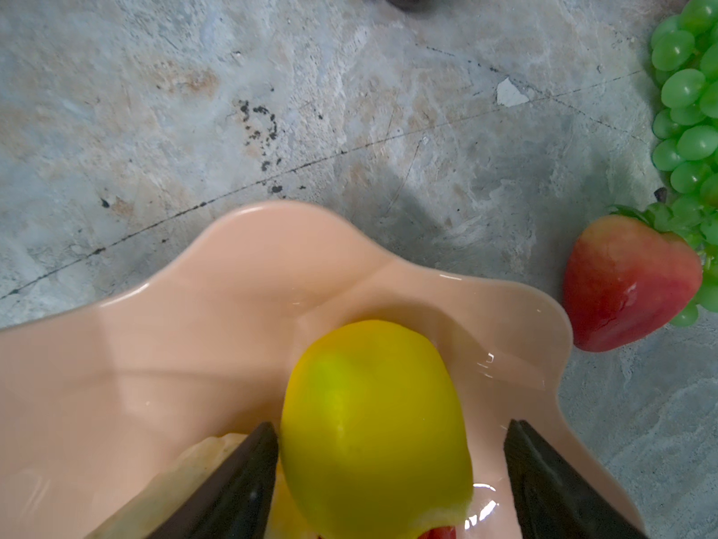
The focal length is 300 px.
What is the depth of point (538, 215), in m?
0.182
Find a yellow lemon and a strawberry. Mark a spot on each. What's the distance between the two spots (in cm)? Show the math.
Yellow lemon: pixel (368, 420), depth ≈ 9.0 cm
Strawberry: pixel (623, 284), depth ≈ 14.8 cm
Offset across the image ≈ 12.5 cm
Depth offset = 14.8 − 9.0 = 5.8 cm
Distance = √(offset across the image² + depth offset²) = √(12.5² + 5.8²) = 13.8 cm
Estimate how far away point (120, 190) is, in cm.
13.1
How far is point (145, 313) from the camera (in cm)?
9.2
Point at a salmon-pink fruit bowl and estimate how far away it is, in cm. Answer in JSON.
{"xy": [181, 327], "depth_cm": 10.0}
